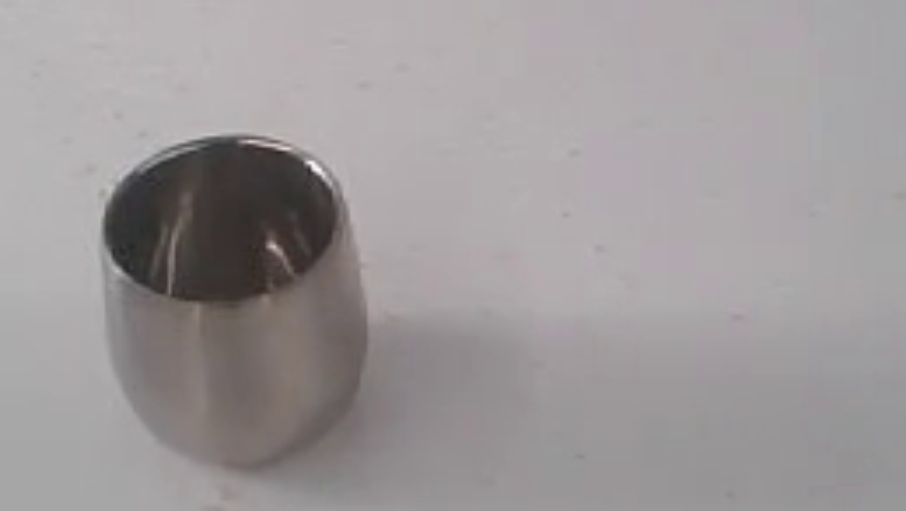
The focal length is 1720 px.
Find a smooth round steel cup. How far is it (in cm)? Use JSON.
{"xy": [229, 253], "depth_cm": 50.3}
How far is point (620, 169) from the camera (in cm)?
57.8
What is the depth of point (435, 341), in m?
0.531
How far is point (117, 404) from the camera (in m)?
0.524
